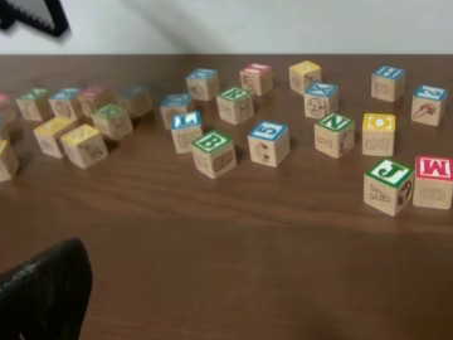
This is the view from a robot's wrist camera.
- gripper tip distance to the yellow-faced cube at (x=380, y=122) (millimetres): 312
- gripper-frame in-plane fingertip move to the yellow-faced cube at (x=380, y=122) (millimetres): right 87 and down 91
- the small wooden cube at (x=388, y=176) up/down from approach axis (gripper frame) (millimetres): down 102
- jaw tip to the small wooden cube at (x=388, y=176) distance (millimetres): 242
